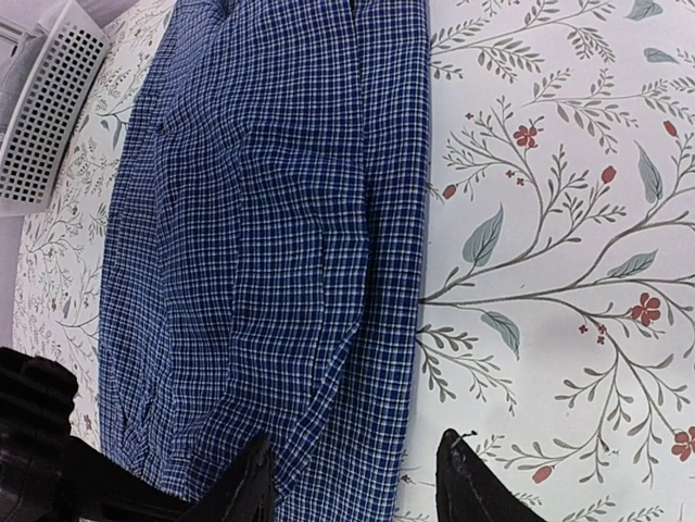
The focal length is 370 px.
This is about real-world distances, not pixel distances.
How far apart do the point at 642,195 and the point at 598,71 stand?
0.074m

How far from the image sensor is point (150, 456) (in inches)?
9.19

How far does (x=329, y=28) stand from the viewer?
212 mm

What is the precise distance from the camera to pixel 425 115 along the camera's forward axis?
18.8cm

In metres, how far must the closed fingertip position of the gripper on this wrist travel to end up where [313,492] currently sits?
0.123

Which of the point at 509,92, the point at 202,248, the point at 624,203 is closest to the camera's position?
the point at 624,203

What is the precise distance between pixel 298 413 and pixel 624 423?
6.66 inches

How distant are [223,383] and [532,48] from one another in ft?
0.895

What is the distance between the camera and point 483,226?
0.572ft

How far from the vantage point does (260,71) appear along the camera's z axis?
22.6 cm

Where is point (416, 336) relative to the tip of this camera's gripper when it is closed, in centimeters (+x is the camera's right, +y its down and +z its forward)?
(3.2, -1.3, 8.8)

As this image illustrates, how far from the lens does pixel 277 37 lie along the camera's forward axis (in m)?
0.223

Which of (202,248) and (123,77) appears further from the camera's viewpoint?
(123,77)

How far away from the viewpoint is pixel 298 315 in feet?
0.649

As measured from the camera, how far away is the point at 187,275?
9.28 inches

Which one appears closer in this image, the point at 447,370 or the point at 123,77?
the point at 447,370

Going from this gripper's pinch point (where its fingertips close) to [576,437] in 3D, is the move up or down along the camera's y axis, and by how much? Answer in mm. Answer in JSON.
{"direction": "down", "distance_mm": 33}

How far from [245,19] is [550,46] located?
215 millimetres

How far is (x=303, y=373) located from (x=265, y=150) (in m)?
0.131

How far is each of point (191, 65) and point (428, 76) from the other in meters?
0.194

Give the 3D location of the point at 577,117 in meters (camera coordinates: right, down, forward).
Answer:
(0.119, -0.074, 0.159)

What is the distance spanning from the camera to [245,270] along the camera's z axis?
0.704 ft

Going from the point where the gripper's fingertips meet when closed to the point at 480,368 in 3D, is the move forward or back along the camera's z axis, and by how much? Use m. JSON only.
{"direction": "forward", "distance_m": 0.073}

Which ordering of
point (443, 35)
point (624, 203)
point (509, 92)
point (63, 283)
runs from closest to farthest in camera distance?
point (624, 203) → point (509, 92) → point (443, 35) → point (63, 283)

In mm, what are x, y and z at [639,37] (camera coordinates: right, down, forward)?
(170, -130, 143)

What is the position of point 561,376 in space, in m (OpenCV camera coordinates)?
(0.100, 0.055, 0.149)
